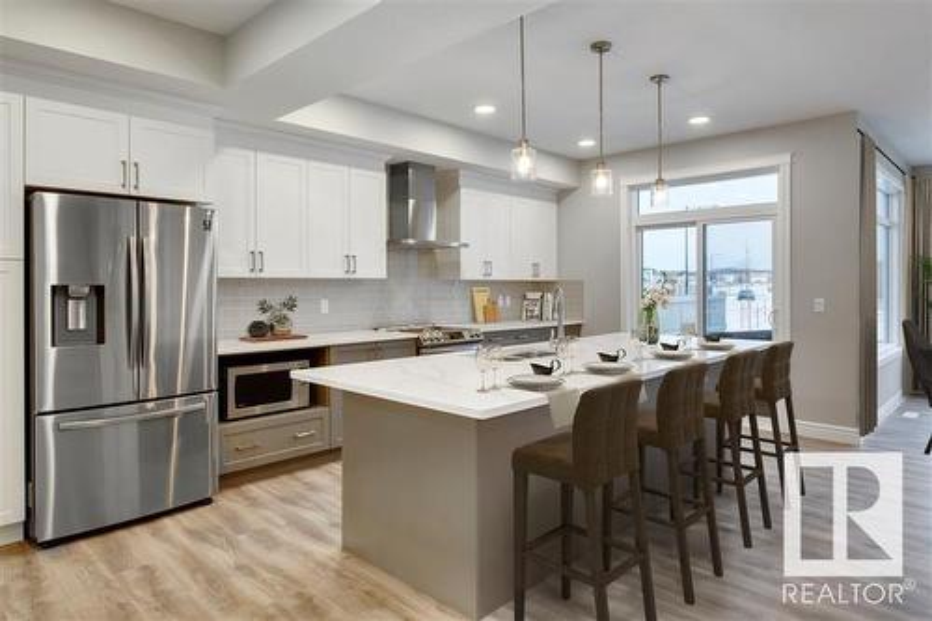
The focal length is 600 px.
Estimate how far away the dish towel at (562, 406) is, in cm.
231.8
